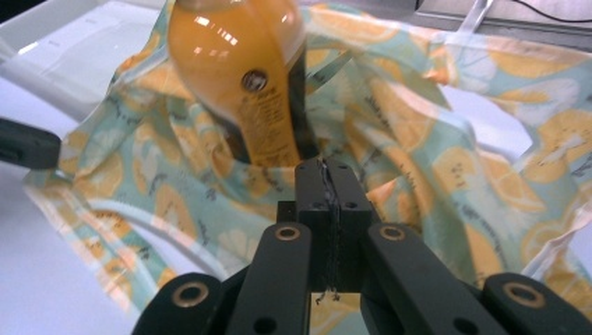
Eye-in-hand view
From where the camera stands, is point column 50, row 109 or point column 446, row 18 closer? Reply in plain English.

Point column 50, row 109 is nearer.

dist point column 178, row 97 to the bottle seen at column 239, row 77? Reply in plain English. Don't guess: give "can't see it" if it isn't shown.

About 11.7 cm apart.

